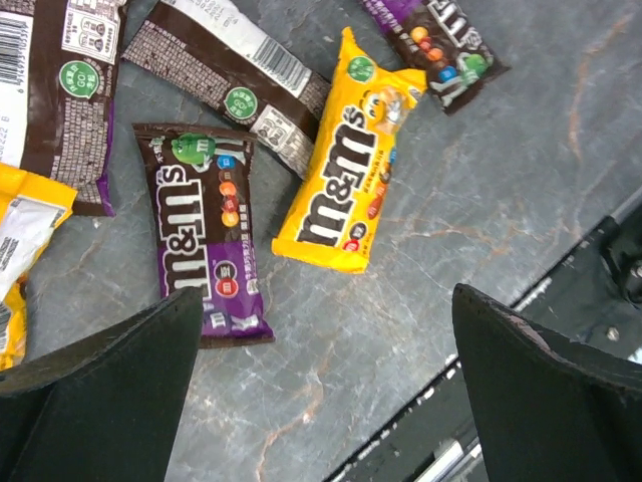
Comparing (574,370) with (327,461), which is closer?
(574,370)

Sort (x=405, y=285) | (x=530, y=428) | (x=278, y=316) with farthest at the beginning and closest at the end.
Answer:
(x=405, y=285) → (x=278, y=316) → (x=530, y=428)

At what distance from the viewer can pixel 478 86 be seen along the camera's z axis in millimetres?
258

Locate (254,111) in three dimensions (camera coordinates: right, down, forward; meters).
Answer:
(-0.036, -0.069, 0.233)

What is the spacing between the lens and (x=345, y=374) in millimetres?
281

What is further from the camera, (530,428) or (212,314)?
(212,314)

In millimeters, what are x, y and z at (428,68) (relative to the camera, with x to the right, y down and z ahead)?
(66, -105, 262)

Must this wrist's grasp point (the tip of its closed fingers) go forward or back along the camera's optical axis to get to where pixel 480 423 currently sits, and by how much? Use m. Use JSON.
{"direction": "back", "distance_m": 0.030}

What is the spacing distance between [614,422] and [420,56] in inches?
9.49

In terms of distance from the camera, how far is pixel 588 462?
2.75 inches

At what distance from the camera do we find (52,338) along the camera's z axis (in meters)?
0.23

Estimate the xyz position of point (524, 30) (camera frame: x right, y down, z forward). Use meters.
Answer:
(0.144, -0.149, 0.301)

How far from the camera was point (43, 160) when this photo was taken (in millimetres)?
207

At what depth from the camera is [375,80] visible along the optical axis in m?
0.24

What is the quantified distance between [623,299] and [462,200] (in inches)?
6.95

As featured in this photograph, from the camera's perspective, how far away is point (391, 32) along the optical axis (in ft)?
0.84

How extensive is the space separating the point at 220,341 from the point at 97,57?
0.15 meters

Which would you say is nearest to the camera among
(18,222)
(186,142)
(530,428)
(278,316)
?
(530,428)

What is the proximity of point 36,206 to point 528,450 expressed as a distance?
212 millimetres

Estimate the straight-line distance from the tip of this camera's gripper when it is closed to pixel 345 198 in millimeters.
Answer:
107

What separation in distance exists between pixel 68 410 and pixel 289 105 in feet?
0.64

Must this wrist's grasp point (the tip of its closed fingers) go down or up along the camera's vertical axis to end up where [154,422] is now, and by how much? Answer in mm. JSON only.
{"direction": "down", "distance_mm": 27}

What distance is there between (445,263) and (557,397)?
0.726 feet

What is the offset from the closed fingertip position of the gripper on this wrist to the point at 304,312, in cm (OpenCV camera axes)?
(-1.2, 2.5, 12.0)

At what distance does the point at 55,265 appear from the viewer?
227mm

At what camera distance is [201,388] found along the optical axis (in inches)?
10.00

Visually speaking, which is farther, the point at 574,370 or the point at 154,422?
the point at 154,422
